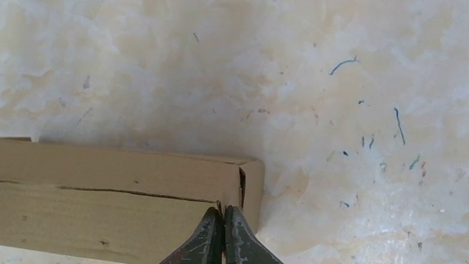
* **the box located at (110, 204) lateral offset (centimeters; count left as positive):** 5.7
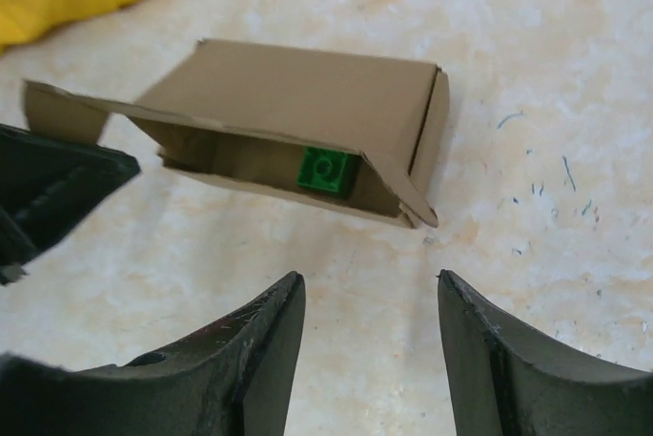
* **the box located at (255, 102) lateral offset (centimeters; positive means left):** 6.9
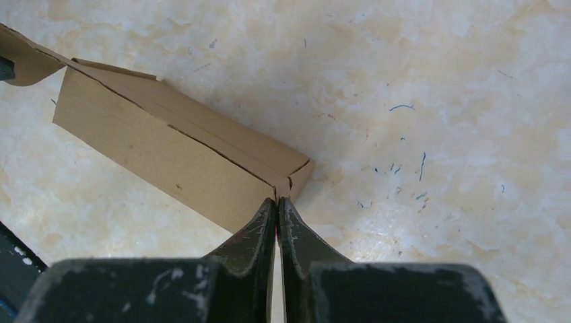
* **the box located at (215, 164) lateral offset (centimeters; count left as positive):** 4.0
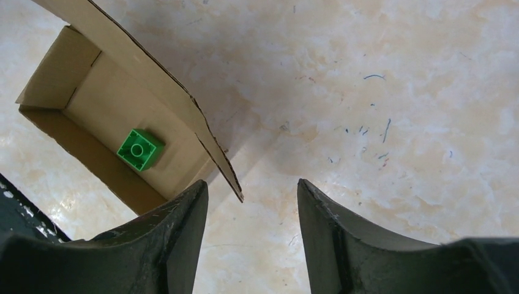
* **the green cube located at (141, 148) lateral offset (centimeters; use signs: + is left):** 12.1
